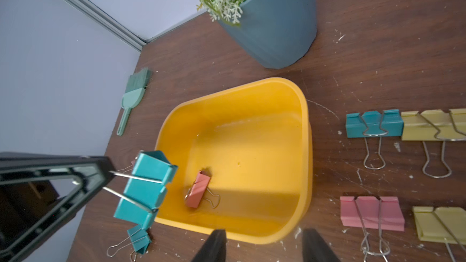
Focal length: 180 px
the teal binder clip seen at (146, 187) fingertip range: 9.3 centimetres
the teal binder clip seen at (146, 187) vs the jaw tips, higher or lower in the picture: higher
